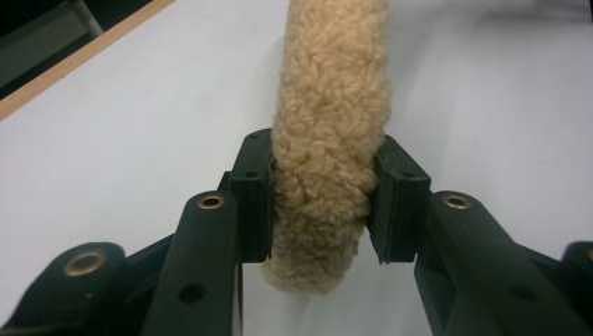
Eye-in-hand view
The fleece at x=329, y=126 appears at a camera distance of 9.1 centimeters.
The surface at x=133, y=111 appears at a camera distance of 29.8 centimeters.
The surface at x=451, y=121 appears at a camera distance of 22.3 centimeters.
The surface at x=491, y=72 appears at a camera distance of 25.3 centimeters.
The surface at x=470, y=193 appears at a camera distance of 18.1 centimeters.
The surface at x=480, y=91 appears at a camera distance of 23.9 centimeters.
